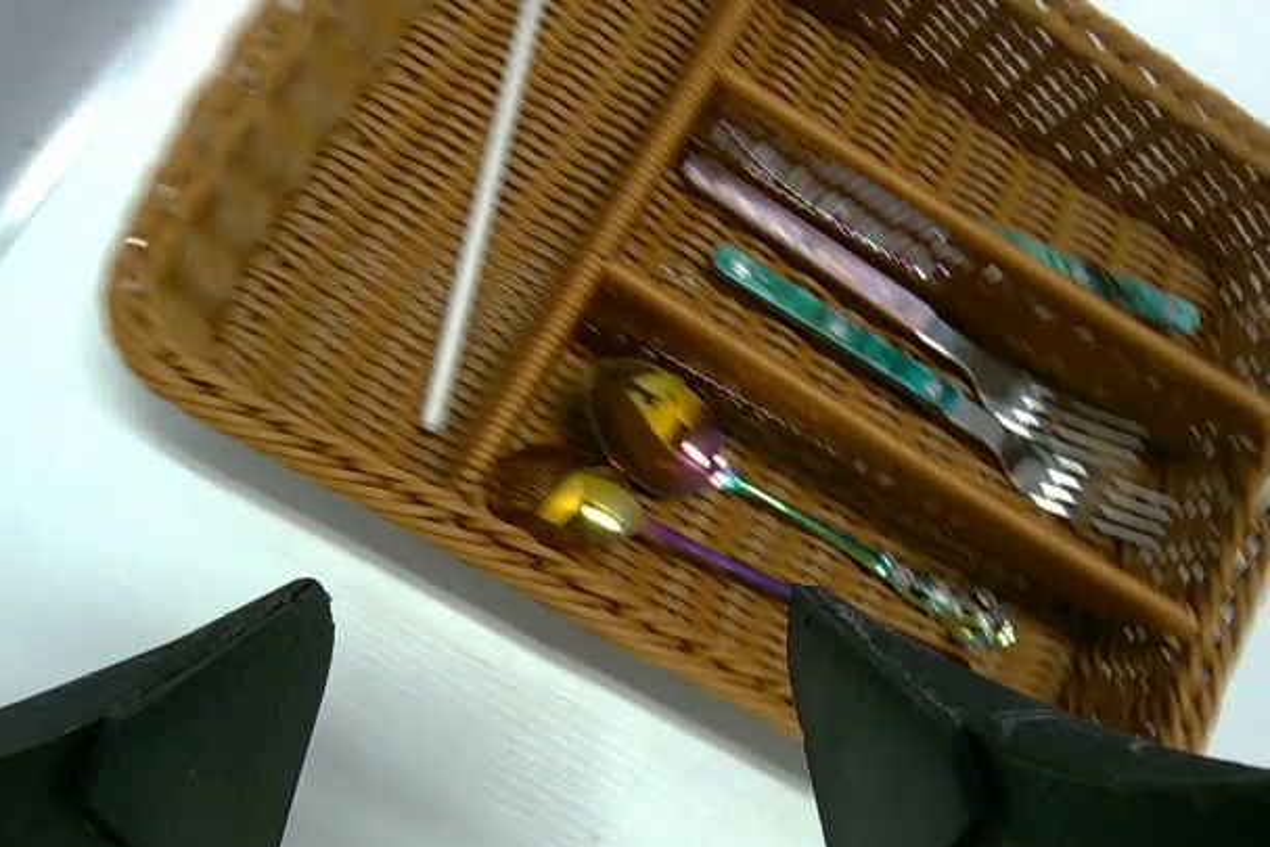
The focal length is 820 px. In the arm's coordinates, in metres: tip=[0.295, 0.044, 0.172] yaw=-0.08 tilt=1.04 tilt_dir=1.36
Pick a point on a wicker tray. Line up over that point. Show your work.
Wicker tray: at (287, 260)
Going straight down, the gripper lands at: (476, 612)
Error right in the picture: about -0.073 m
Error up in the picture: about 0.127 m
Picture right, in the arm's axes = (cos(yaw), sin(yaw)) = (cos(-0.08), sin(-0.08)) = (0.997, -0.080)
Picture up, in the arm's axes = (-sin(yaw), cos(yaw)) = (0.080, 0.997)
Move = error right * picture right + error up * picture up = -0.073 * (0.997, -0.080) + 0.127 * (0.080, 0.997) = (-0.063, 0.132) m
New position = tip + move = (0.295, 0.044) + (-0.063, 0.132) = (0.232, 0.176) m
Distance to move = sqrt((-0.063)^2 + 0.132^2) = 0.146 m
Lined up before the move (within 0.02 m)? 0.146 >= 0.02, so no
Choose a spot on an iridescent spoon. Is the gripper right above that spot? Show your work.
Iridescent spoon: at (658, 433)
Going straight down, the gripper lands at: (476, 612)
Error right in the picture: about 0.056 m
Error up in the picture: about 0.061 m
Picture right, in the arm's axes = (cos(yaw), sin(yaw)) = (cos(-0.08), sin(-0.08)) = (0.997, -0.080)
Picture up, in the arm's axes = (-sin(yaw), cos(yaw)) = (0.080, 0.997)
Move = error right * picture right + error up * picture up = 0.056 * (0.997, -0.080) + 0.061 * (0.080, 0.997) = (0.061, 0.056) m
New position = tip + move = (0.295, 0.044) + (0.061, 0.056) = (0.356, 0.100) m
Distance to move = sqrt(0.061^2 + 0.056^2) = 0.083 m
Lined up (within 0.02 m)? 0.083 >= 0.02, so no
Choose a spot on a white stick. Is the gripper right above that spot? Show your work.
White stick: at (440, 387)
Going straight down, the gripper lands at: (476, 612)
Error right in the picture: about -0.017 m
Error up in the picture: about 0.081 m
Picture right, in the arm's axes = (cos(yaw), sin(yaw)) = (cos(-0.08), sin(-0.08)) = (0.997, -0.080)
Picture up, in the arm's axes = (-sin(yaw), cos(yaw)) = (0.080, 0.997)
Move = error right * picture right + error up * picture up = -0.017 * (0.997, -0.080) + 0.081 * (0.080, 0.997) = (-0.010, 0.082) m
New position = tip + move = (0.295, 0.044) + (-0.010, 0.082) = (0.285, 0.126) m
Distance to move = sqrt((-0.010)^2 + 0.082^2) = 0.083 m
Lined up (within 0.02 m)? 0.083 >= 0.02, so no
